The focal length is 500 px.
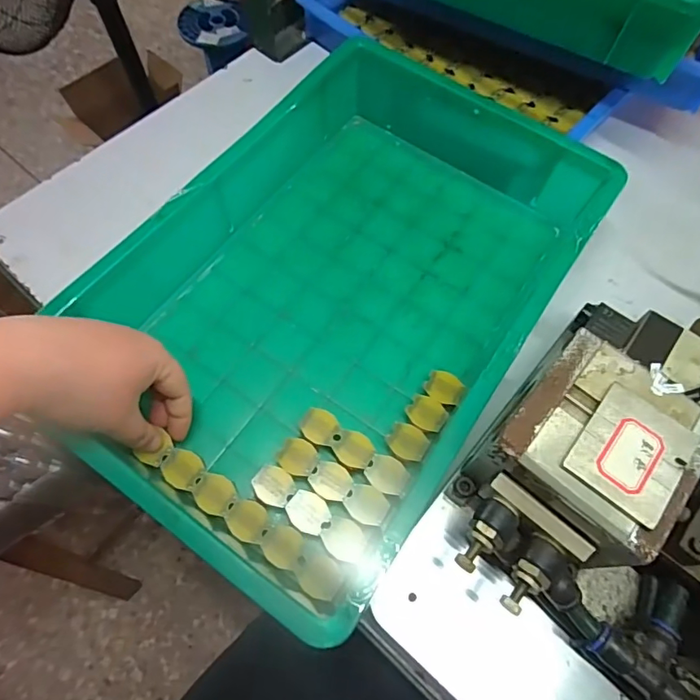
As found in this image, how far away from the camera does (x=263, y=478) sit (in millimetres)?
361

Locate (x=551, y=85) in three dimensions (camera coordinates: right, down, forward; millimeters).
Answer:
(227, -298, 558)

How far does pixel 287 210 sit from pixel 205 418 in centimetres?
21.5

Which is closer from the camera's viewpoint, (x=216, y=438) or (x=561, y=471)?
(x=561, y=471)

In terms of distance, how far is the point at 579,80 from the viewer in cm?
55.2

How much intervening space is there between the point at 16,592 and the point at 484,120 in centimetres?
116.5

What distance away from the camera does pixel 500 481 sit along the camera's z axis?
280 mm

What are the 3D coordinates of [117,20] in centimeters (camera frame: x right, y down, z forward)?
(-41.3, -58.5, 88.2)

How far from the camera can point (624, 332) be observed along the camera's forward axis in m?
0.362

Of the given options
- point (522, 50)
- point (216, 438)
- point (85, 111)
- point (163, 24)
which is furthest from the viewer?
point (163, 24)

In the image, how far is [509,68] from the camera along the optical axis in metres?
0.578

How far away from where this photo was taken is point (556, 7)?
427 millimetres

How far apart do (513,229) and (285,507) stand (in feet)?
1.095

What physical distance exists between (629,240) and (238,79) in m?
0.454

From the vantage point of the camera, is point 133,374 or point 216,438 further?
point 216,438

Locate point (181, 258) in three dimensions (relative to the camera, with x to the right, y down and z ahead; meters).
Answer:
(-0.144, -0.078, 0.423)

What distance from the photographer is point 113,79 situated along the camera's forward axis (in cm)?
133.0

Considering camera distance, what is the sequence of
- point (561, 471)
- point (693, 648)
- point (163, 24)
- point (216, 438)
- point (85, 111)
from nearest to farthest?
point (561, 471) < point (693, 648) < point (216, 438) < point (85, 111) < point (163, 24)

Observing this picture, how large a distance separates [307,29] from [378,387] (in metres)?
0.443

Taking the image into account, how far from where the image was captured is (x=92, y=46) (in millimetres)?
1612

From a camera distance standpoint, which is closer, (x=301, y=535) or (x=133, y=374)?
(x=133, y=374)

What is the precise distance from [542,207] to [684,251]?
139 mm

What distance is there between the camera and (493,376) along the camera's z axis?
339 mm
